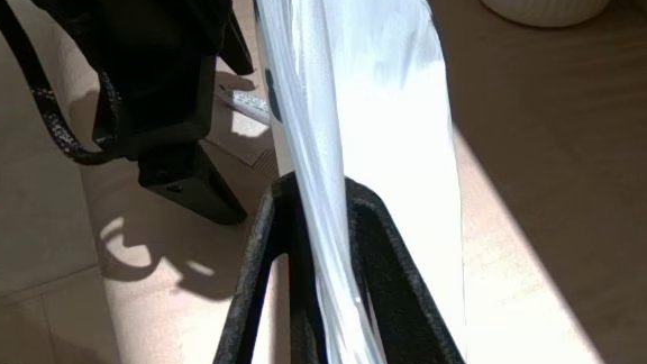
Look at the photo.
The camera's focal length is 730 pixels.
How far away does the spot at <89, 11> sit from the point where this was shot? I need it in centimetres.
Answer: 27.6 cm
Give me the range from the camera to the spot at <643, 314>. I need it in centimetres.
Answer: 34.3 cm
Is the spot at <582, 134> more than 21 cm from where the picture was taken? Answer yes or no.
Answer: yes
